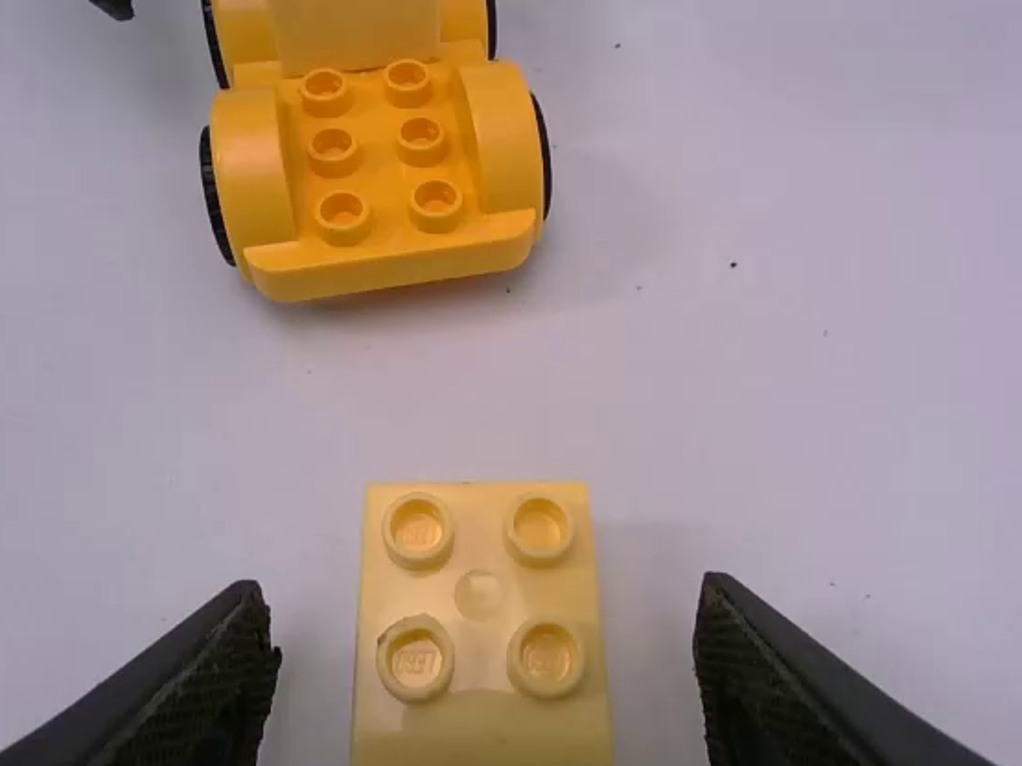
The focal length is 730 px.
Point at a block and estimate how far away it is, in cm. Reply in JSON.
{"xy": [479, 656], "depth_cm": 8.9}
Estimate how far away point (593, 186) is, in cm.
15.9
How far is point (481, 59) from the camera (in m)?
0.147
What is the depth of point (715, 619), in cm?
8.7
